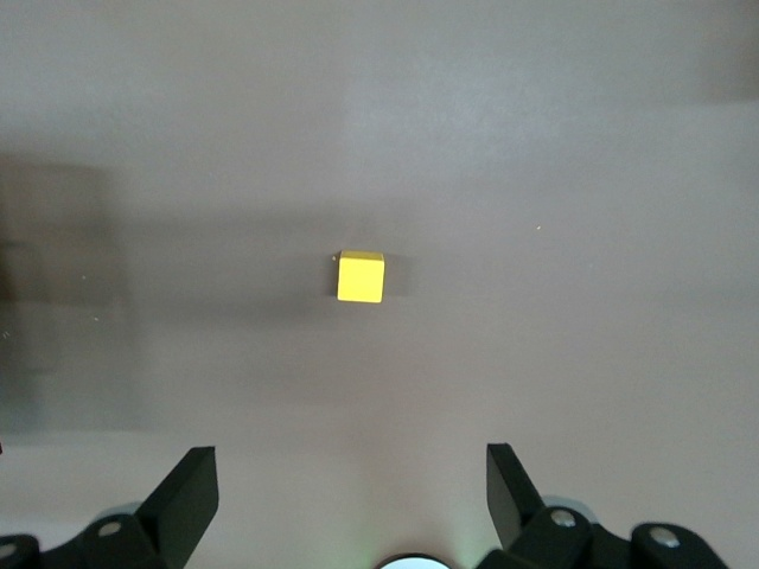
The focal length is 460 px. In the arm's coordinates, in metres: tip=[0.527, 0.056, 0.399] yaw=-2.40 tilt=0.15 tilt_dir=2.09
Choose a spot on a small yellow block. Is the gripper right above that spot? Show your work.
Small yellow block: at (362, 267)
Spot straight below the gripper: (379, 256)
Gap right in the picture ≈ -0.019 m
Gap up in the picture ≈ -0.009 m
Picture right, in the arm's axes = (cos(yaw), sin(yaw)) = (cos(-2.40), sin(-2.40)) = (-0.737, -0.675)
Picture up, in the arm's axes = (-sin(yaw), cos(yaw)) = (0.675, -0.737)
Move = gap right * picture right + gap up * picture up = -0.019 * (-0.737, -0.675) + (-0.009) * (0.675, -0.737) = (0.008, 0.019) m
Goal = tip + move = (0.527, 0.056) + (0.008, 0.019) = (0.535, 0.075) m
Length of the move = sqrt(0.008^2 + 0.019^2) = 0.021 m
Lined up (within 0.02 m)? 0.021 >= 0.02, so no
